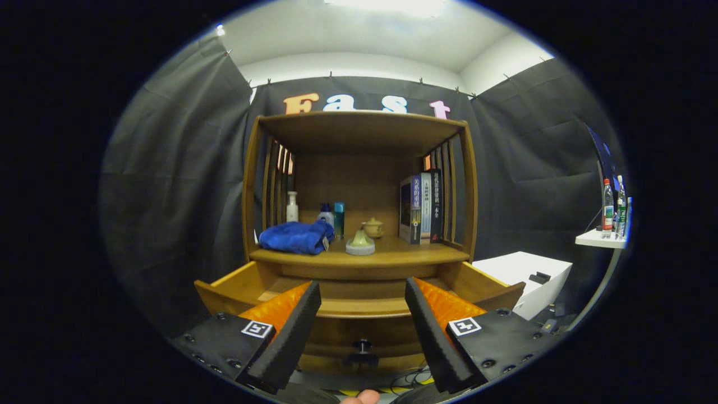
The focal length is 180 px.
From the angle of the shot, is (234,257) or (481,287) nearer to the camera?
(481,287)

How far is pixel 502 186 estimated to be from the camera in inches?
42.64

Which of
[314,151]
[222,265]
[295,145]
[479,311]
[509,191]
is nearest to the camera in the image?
[479,311]

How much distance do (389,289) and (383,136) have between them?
512mm

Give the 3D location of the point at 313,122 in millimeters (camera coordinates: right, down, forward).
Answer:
(-130, -264, 422)

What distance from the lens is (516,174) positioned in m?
0.970

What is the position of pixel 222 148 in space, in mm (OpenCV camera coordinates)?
(-867, -430, 822)

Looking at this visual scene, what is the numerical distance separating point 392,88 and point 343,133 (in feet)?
3.726

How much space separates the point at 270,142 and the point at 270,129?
0.174 ft

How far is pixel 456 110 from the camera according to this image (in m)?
1.203

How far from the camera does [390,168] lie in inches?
29.25

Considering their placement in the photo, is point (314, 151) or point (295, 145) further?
point (314, 151)

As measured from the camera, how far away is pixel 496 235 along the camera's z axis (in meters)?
1.091

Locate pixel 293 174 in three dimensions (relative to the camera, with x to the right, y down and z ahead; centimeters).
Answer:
(-28.1, -16.0, 69.3)

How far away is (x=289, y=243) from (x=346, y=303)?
20.9 centimetres

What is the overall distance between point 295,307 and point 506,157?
5.163 feet

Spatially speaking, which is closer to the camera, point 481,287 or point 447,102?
point 481,287

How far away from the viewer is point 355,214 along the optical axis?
0.738 m

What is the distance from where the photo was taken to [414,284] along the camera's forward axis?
0.127m

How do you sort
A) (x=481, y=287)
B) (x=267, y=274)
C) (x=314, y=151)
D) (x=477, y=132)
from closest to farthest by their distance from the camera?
(x=481, y=287) → (x=267, y=274) → (x=314, y=151) → (x=477, y=132)

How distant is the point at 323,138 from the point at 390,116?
243 mm

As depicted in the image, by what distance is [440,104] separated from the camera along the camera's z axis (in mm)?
1198

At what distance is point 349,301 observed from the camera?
1.264ft
